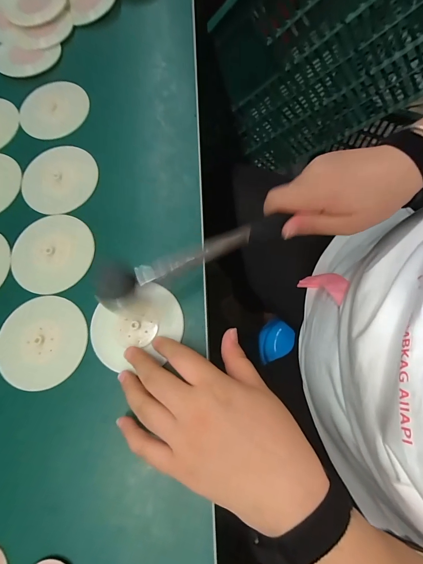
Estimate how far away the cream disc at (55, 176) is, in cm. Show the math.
Edge pixels: (22, 179), (98, 179)
True size ≈ 8.6 cm
Size in the image = 98 - 22 = 76 px
Focal length ≈ 290 px
Depth = focal length * true size / size in the image = 290 * 8.6 / 76 = 32.8 cm
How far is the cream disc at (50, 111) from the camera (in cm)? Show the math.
Edge pixels: (19, 110), (89, 110)
True size ≈ 8.7 cm
Size in the image = 89 - 19 = 70 px
Depth = focal length * true size / size in the image = 290 * 8.7 / 70 = 36.0 cm
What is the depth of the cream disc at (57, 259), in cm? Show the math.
Edge pixels: (11, 254), (94, 254)
True size ≈ 8.6 cm
Size in the image = 94 - 11 = 83 px
Depth = focal length * true size / size in the image = 290 * 8.6 / 83 = 30.0 cm
